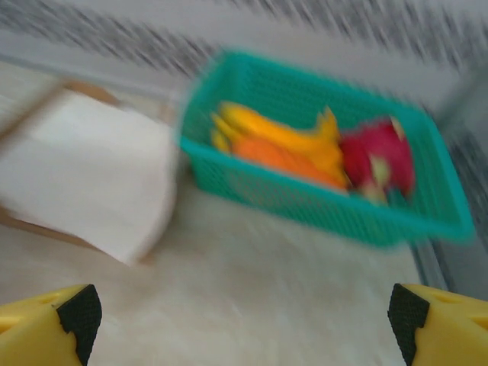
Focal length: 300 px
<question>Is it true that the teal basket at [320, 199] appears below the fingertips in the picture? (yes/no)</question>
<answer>no</answer>
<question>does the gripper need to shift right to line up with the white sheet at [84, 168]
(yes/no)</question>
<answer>no</answer>
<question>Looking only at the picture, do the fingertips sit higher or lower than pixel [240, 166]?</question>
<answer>lower</answer>
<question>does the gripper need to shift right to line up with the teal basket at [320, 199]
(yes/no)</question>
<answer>yes</answer>
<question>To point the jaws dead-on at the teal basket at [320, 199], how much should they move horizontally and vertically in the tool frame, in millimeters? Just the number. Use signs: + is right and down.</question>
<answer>[86, 87]</answer>
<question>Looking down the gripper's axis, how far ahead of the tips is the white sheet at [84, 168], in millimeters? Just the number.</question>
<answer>266</answer>
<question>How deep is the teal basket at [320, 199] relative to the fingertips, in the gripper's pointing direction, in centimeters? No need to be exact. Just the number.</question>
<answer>23</answer>
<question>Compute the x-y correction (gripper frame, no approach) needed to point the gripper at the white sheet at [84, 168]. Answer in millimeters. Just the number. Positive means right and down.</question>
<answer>[-192, 64]</answer>
